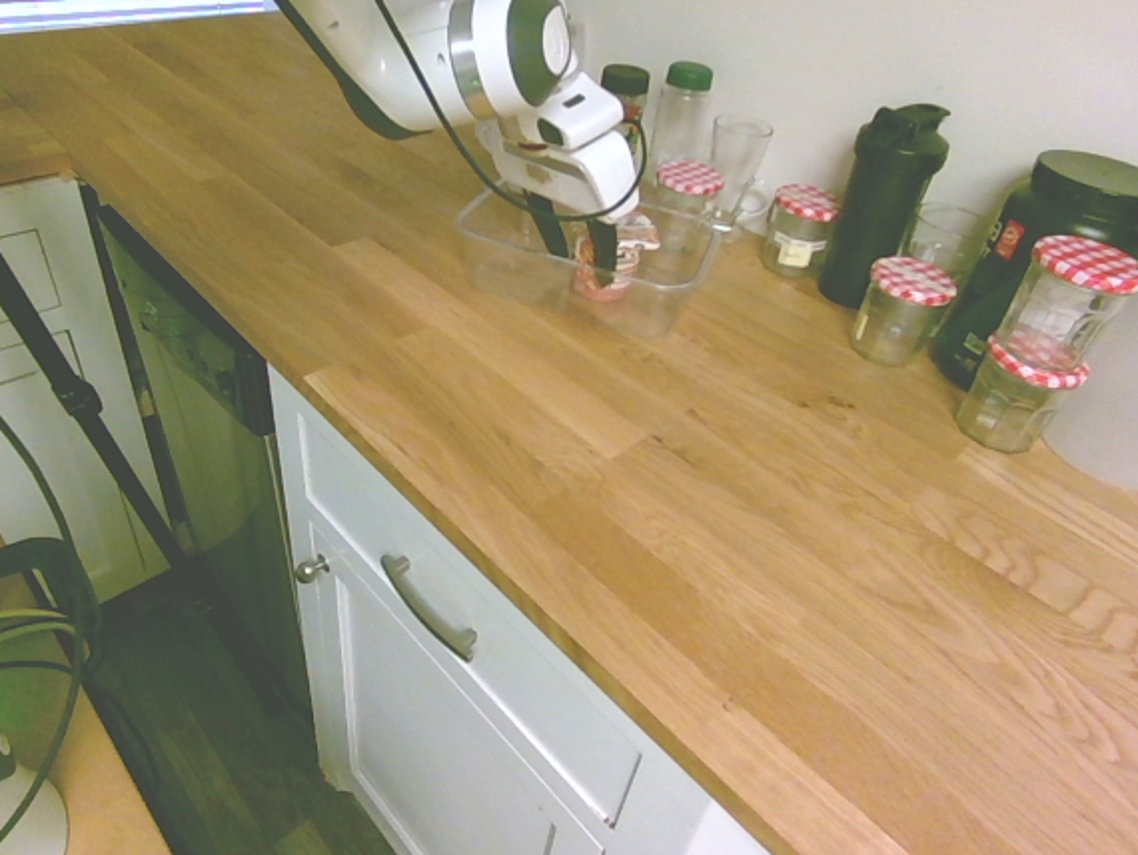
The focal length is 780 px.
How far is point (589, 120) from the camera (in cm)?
67.1
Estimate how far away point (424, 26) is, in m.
0.59
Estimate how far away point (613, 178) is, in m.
0.69
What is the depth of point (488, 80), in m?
0.59
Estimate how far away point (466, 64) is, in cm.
58.4
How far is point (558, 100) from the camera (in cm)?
68.9
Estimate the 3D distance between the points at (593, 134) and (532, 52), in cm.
11.4
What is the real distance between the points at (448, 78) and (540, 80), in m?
0.07
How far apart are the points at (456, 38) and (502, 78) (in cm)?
4.4
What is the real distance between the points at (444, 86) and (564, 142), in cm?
12.5
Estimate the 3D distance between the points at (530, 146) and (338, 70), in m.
0.21
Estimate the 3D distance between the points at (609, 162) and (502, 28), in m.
0.16
